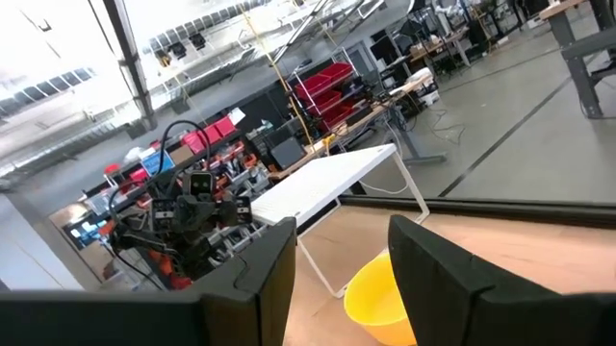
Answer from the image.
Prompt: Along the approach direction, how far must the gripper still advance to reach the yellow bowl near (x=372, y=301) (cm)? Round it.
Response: 21 cm.

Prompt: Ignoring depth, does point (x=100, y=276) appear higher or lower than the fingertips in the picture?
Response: Lower.

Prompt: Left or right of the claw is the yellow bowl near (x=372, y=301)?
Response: Right.

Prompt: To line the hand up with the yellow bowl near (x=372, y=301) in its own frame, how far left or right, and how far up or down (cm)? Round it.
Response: Right by 7 cm, down by 22 cm.

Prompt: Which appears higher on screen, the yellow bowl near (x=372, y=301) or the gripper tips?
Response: The gripper tips.

